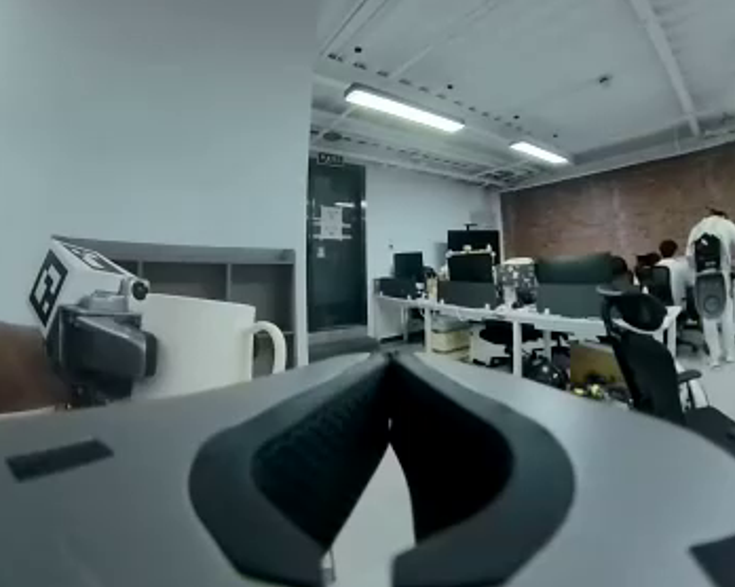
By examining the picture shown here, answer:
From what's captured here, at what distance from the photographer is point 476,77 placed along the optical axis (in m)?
2.321

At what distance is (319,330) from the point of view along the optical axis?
455.4 centimetres

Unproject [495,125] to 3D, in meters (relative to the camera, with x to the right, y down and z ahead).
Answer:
(1.542, -1.939, 3.236)

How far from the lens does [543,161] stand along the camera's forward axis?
4.509 metres

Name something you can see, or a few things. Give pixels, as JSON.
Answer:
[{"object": "cup", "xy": [210, 345]}]

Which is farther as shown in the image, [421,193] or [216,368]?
[421,193]

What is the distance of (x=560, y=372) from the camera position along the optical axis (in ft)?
7.380

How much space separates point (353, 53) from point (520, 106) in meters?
2.027

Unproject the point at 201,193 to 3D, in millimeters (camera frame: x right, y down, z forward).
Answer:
(-683, -374, 1179)

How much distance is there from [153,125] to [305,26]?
0.941m

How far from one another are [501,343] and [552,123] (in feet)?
9.164

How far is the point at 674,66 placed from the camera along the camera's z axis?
1448 millimetres

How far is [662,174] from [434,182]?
3.697 meters

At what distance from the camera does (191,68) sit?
1.050 m

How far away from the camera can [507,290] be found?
2.833 m

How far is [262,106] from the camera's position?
1.241m

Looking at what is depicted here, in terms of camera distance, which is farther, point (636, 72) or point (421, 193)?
point (421, 193)

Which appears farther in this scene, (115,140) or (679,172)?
(679,172)
